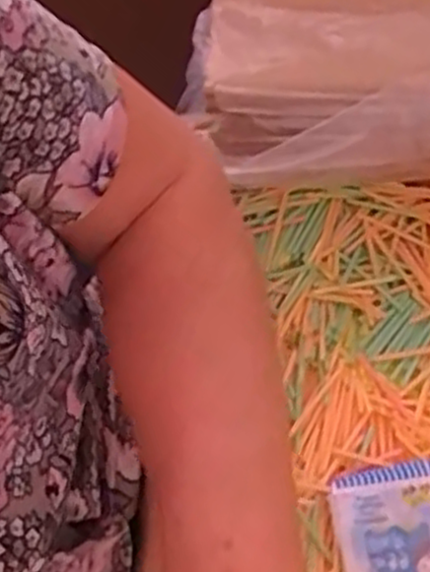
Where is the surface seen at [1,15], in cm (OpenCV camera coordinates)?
(-7.7, -9.8, 27.0)

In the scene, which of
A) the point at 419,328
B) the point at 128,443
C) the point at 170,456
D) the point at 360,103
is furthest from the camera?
the point at 419,328

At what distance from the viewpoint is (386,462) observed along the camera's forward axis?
1.638 ft

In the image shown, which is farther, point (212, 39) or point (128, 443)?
point (212, 39)

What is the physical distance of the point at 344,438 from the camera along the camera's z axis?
50.9 centimetres

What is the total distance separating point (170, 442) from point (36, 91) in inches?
5.76

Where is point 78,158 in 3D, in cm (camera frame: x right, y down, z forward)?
(-5.4, -5.0, 29.8)

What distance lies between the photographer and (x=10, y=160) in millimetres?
285

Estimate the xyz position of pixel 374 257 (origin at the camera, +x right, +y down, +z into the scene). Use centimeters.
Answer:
(11.9, -2.2, 56.3)

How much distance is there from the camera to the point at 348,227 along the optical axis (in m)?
0.558

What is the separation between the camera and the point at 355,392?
0.520m

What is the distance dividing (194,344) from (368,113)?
0.766ft

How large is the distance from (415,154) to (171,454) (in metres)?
0.266

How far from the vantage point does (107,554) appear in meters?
0.384

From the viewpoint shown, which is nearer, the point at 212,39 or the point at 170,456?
the point at 170,456

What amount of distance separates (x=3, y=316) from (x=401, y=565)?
30.4 centimetres

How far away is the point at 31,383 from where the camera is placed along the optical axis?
311 millimetres

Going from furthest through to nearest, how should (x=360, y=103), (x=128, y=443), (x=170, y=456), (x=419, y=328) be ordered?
(x=419, y=328), (x=360, y=103), (x=128, y=443), (x=170, y=456)

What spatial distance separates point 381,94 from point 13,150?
0.270m

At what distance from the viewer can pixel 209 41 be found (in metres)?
0.505

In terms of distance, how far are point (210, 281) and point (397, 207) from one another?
0.299 metres

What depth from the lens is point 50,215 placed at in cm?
31.2
